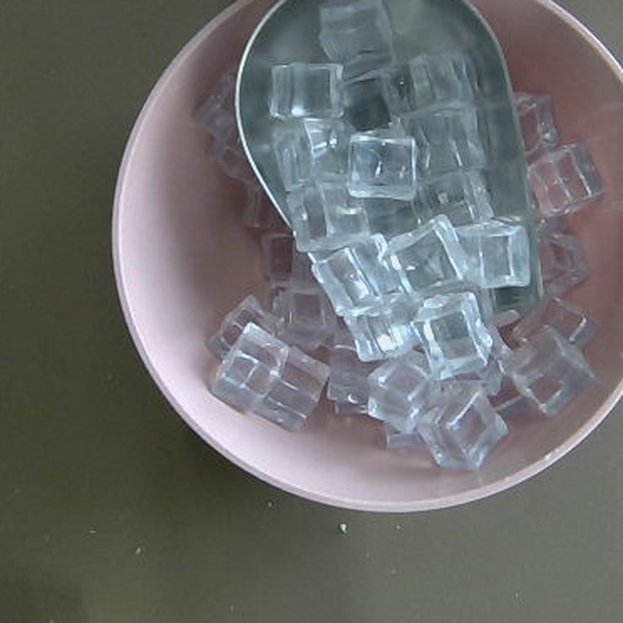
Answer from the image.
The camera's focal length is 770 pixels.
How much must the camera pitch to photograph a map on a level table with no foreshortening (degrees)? 7°
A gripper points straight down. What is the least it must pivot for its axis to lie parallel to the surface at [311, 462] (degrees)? 11°
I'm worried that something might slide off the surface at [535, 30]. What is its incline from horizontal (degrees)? 75°
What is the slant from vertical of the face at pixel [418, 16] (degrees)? 39°
